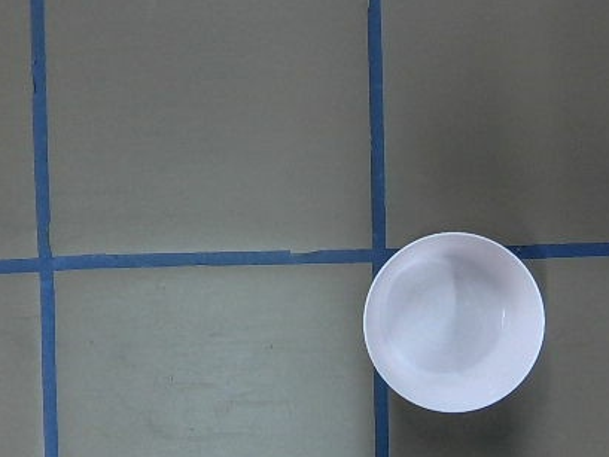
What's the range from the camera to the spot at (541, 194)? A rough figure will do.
Close to 489 mm.
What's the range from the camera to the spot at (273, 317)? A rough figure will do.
Close to 499 mm.
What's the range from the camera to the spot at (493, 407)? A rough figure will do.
Close to 490 mm.
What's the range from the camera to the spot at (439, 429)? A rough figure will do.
Close to 492 mm.
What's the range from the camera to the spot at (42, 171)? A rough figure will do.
Close to 510 mm.
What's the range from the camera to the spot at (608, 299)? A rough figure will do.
Close to 486 mm.
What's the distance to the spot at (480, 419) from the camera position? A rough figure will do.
Depth: 490 mm.
